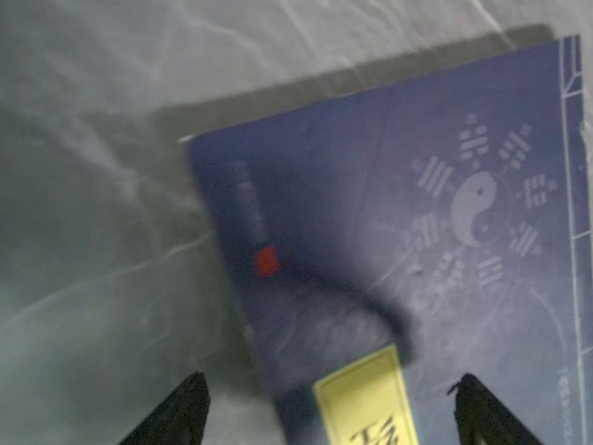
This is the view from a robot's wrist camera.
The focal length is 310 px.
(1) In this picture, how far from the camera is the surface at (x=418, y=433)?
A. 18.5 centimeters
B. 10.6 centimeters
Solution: B
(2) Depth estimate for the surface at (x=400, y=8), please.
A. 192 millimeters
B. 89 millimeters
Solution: B
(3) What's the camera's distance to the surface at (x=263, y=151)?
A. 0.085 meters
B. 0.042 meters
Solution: A
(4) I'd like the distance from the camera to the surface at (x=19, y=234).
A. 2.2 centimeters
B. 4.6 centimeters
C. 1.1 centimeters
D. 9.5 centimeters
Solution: D
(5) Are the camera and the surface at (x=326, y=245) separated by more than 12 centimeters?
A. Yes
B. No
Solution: B
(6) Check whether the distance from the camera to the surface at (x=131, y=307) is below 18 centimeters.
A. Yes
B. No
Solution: A
